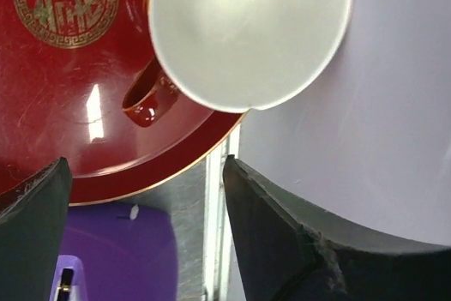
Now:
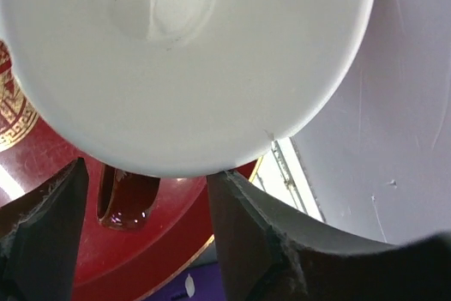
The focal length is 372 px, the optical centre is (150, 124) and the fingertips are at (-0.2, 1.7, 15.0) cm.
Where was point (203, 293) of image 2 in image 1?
[140, 222]
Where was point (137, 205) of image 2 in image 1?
[162, 107]
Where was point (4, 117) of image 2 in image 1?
[77, 26]
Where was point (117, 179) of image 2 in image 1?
[160, 84]
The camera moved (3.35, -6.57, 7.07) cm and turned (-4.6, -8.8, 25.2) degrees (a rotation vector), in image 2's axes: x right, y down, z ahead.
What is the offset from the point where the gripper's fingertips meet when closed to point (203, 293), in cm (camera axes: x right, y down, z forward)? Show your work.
In image 1: (140, 222)
Lens distortion: small
Corrected for the turn = (140, 222) rotated by (4.6, 8.8, -25.2) degrees = (232, 175)
Shift in y = 175 - 293 = -118 px
Pixels from centre = 175 - 124 = 51 px
Depth = (focal length * move down - pixels from centre * move ahead) / shift = (372 * (-6.57) - 51 * 7.07) / (-118) = (-2444.04 - 360.57) / (-118) = -2804.61 / (-118) = 23.8 cm
Right of the camera = (x - centre x) * depth / focal length = (203 - 150) * 23.8 / 372 = 3.4 cm
Down from the camera = (y - centre y) * depth / focal length = (293 - 124) * 23.8 / 372 = 10.8 cm
From the fingertips = (right, down, depth) - fingertips = (3.4, 10.8, 23.8) - (-0.2, 1.7, 15.0) = (3.6, 9.1, 8.8) cm
Between the fingers? no
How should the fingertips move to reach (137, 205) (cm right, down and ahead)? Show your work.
In image 1: (162, 107)
Lens distortion: small
Corrected for the turn = (162, 107) rotated by (4.6, 8.8, -25.2) degrees = (203, 61)
Shift in y = 61 - 205 = -144 px
Pixels from centre = 61 - 124 = -63 px
Depth = (focal length * move down - pixels from centre * move ahead) / shift = (372 * (-6.57) - (-63) * 7.07) / (-144) = (-2444.04 - (-445.41)) / (-144) = -1998.63 / (-144) = 13.9 cm
Right of the camera = (x - centre x) * depth / focal length = (137 - 150) * 13.9 / 372 = -0.5 cm
Down from the camera = (y - centre y) * depth / focal length = (205 - 124) * 13.9 / 372 = 3.0 cm
From the fingertips = (right, down, depth) - fingertips = (-0.5, 3.0, 13.9) - (-0.2, 1.7, 15.0) = (-0.3, 1.3, -1.1) cm
Between the fingers? yes
